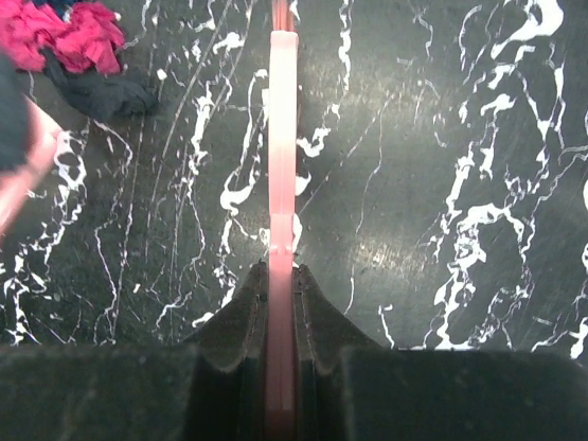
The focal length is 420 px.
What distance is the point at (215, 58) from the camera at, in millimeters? About 289 mm
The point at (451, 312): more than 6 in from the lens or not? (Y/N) Y
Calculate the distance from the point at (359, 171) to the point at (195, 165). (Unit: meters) About 0.121 m
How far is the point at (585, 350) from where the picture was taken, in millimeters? About 324 mm
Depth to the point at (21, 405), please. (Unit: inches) About 1.2 in
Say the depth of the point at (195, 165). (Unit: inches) About 12.1 in
